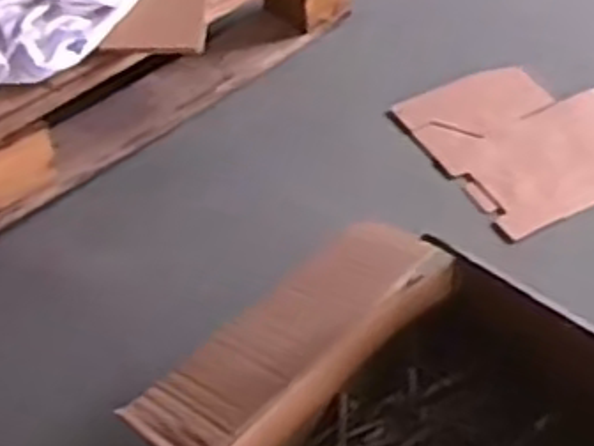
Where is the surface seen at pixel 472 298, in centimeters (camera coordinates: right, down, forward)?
(16.6, 7.0, 93.7)

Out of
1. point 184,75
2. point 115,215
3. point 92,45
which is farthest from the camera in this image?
point 184,75

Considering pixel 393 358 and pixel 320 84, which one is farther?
pixel 320 84

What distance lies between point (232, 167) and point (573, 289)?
0.43 metres

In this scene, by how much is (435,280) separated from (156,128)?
0.49 metres

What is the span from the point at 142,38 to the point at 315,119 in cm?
27.8

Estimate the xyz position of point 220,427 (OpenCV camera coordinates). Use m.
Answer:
(-0.063, 0.166, 0.812)

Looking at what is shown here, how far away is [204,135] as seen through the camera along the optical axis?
4.158 ft

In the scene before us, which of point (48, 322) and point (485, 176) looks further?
point (485, 176)

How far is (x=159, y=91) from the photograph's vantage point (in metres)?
1.29

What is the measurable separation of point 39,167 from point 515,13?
74.9cm

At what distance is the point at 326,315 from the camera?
890 millimetres

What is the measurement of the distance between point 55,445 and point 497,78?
2.468 feet

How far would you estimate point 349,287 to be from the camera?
90.7 centimetres

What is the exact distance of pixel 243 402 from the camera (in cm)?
83.0

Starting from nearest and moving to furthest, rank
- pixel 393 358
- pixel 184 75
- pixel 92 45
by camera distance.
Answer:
pixel 393 358, pixel 92 45, pixel 184 75

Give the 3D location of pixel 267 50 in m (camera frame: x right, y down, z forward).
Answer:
(-0.041, -0.244, 1.375)

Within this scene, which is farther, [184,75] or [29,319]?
[184,75]

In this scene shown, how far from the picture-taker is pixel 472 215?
1.20 meters

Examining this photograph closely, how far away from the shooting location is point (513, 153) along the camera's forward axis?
1.26m

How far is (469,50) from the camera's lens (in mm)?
1395

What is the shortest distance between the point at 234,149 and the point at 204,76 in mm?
140

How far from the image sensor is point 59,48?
1049 millimetres
